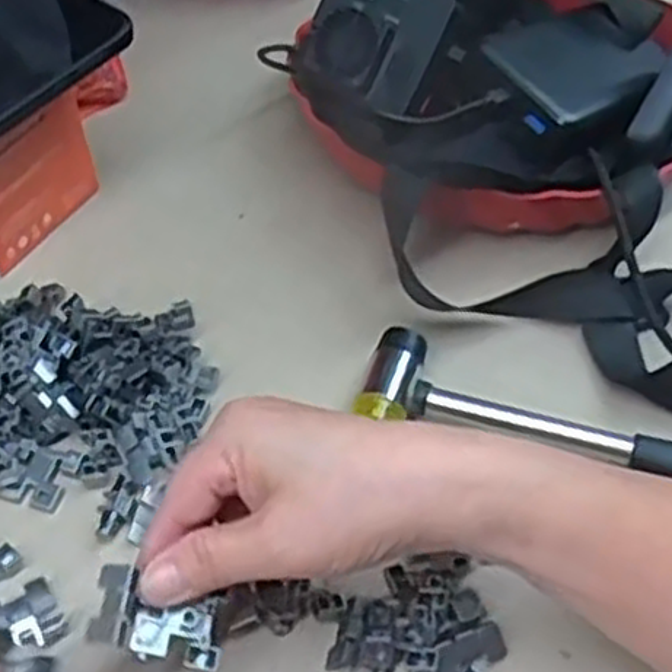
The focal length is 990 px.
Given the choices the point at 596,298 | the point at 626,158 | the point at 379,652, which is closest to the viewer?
the point at 379,652

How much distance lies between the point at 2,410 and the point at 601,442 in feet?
0.869

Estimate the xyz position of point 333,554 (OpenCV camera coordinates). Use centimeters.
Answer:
(-0.1, 7.0, 32.1)

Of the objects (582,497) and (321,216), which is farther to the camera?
(321,216)

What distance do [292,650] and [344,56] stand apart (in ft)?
1.076

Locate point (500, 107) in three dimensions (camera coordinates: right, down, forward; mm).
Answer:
(83, -115, 493)

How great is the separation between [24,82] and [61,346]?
7.45 inches

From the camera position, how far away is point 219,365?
0.471m

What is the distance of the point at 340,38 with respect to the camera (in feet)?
1.812

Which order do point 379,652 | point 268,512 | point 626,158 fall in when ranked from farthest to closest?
point 626,158 > point 379,652 > point 268,512

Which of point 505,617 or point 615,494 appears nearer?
point 615,494

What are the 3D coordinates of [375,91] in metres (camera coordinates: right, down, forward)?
(0.022, -0.139, 0.556)

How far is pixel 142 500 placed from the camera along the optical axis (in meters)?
0.422

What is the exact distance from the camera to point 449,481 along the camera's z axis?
32.1 centimetres

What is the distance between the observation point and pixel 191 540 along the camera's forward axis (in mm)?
344

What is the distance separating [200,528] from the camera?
34.5cm

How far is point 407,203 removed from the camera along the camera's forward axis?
0.482 meters

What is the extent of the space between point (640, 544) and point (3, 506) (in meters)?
0.261

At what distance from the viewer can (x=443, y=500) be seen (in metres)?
0.320

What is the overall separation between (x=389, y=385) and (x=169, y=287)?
0.133 meters

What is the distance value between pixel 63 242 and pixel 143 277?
0.058 meters

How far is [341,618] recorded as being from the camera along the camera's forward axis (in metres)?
0.384

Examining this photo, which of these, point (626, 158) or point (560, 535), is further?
point (626, 158)
